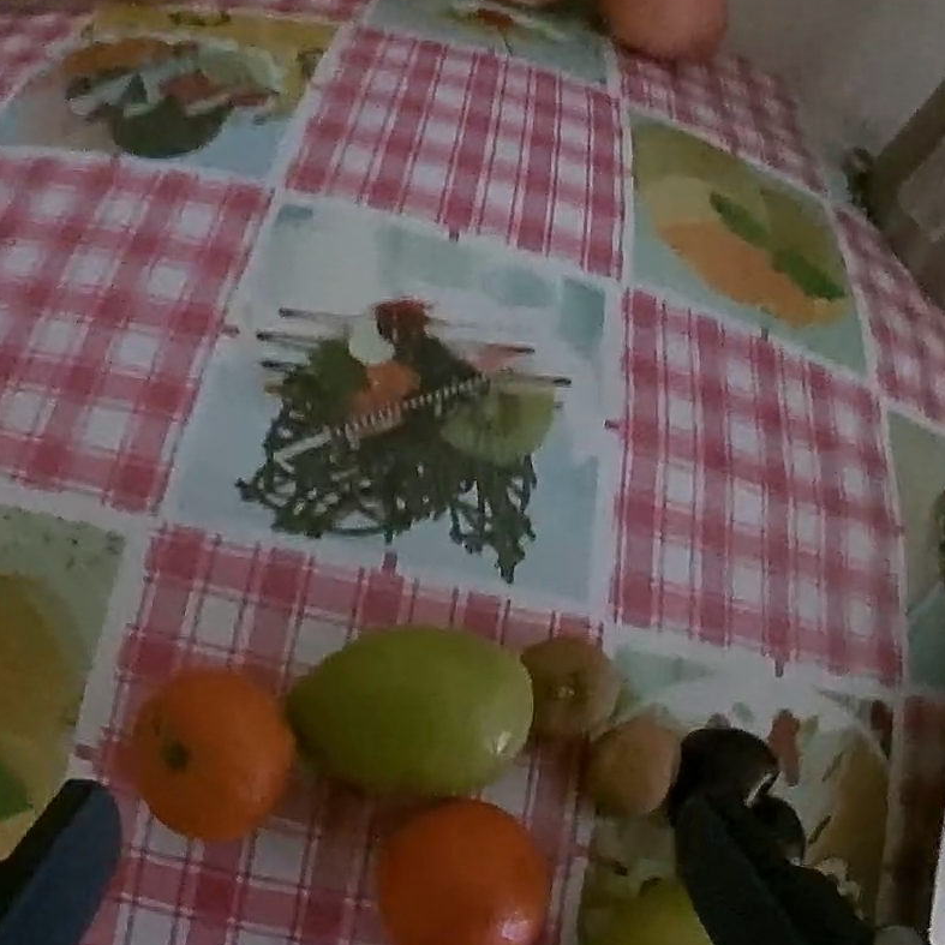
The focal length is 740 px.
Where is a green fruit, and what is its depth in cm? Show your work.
Position in the image: (417, 710)
Endpoints: (410, 627), (410, 795)
Apparent size = 795 - 627 = 168 px
Actual size ~ 3.5 cm
Distance = focal length * actual size / apparent size = 740 * 3.5 / 168 = 15.4 cm
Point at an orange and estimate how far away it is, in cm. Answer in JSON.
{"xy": [464, 878], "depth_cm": 13.9}
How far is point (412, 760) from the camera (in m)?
0.148
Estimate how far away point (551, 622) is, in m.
0.192
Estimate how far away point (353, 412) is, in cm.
20.0
